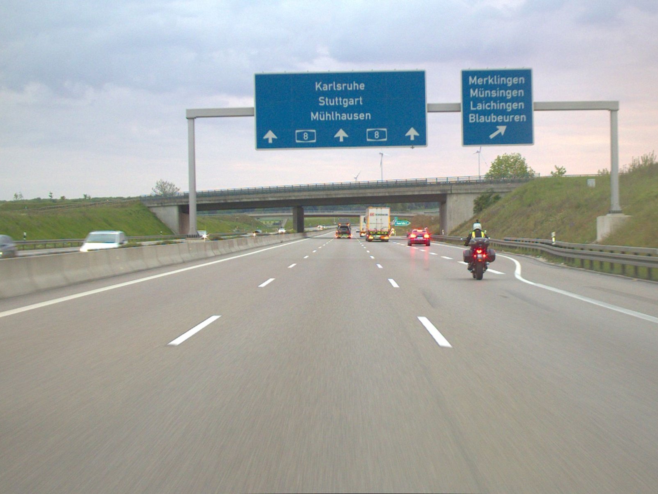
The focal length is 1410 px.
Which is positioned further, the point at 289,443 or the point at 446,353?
the point at 446,353

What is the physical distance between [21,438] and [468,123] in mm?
65430

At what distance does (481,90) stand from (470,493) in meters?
67.3

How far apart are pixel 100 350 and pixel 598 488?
973 cm

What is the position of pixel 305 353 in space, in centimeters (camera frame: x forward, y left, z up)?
(1681, 28, -127)

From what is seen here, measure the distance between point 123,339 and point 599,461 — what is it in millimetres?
10734

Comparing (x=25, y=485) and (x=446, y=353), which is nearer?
(x=25, y=485)

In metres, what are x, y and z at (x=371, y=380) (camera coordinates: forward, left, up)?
(13.95, -0.42, -1.31)

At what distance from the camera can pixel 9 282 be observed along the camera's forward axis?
94.7ft

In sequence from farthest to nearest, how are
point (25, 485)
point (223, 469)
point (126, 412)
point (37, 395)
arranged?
point (37, 395), point (126, 412), point (223, 469), point (25, 485)

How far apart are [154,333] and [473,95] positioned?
56.1 metres

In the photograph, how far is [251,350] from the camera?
684 inches

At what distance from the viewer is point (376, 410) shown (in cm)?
1177

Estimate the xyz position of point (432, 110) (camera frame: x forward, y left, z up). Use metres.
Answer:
(74.39, -5.48, 7.17)

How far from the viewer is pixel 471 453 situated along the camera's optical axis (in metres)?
9.52

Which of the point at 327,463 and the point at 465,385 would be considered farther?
the point at 465,385

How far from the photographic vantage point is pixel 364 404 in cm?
1213

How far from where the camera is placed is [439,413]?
11571mm

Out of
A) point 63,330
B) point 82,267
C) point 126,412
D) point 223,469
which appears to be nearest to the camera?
point 223,469

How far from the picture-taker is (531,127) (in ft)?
244

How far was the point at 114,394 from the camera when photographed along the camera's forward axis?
12.7 meters

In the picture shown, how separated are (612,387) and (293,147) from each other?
2419 inches

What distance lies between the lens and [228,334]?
64.7 ft
